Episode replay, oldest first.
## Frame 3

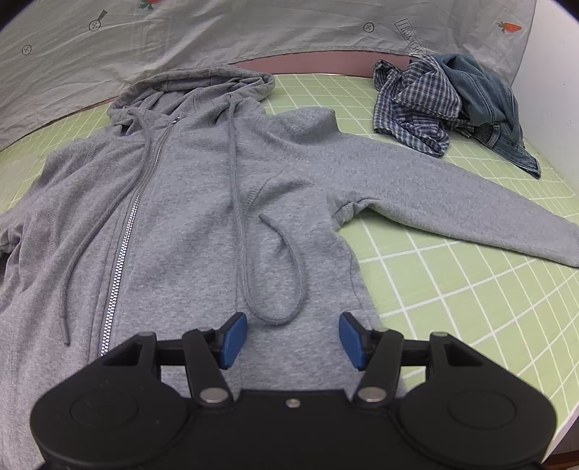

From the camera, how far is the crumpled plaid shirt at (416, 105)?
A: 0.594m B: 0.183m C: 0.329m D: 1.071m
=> C
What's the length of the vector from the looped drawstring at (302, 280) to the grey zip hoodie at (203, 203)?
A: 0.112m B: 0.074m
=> A
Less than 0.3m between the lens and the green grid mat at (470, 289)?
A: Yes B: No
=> A
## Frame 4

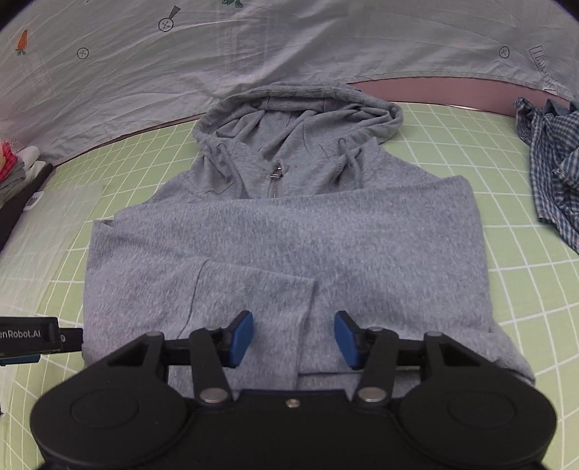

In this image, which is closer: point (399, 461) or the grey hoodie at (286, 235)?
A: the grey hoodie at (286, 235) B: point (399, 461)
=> B
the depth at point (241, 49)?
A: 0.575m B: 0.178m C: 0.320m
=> C
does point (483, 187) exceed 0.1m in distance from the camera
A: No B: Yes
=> B
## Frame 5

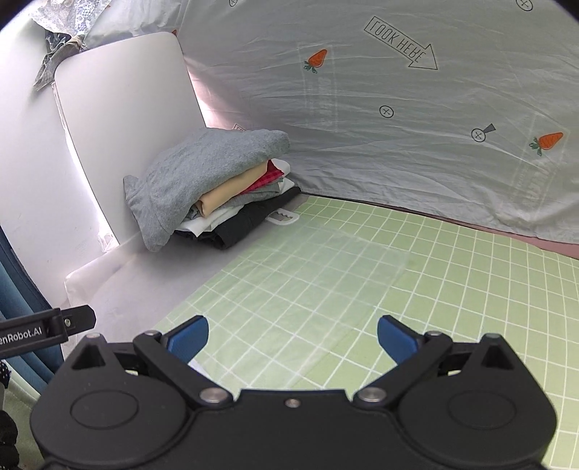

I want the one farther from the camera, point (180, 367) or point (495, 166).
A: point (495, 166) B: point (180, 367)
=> A
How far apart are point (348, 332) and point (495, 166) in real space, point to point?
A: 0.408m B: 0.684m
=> A
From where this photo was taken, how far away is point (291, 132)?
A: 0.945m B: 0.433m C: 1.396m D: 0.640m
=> D
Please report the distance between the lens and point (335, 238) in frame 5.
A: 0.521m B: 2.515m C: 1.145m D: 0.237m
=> A
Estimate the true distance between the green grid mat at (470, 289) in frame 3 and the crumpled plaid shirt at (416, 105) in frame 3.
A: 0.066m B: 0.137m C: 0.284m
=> C
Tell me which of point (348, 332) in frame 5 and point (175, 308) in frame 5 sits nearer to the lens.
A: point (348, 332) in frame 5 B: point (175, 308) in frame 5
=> A
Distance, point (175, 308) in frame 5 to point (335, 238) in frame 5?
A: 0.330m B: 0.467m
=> A
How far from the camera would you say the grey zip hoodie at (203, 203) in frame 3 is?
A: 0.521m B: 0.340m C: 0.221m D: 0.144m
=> C
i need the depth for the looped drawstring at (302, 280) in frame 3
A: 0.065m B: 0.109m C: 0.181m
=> C
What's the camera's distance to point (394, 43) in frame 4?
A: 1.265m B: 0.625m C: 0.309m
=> C
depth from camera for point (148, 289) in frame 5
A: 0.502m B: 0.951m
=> A
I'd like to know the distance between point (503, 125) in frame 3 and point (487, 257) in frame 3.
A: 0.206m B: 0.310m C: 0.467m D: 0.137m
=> B
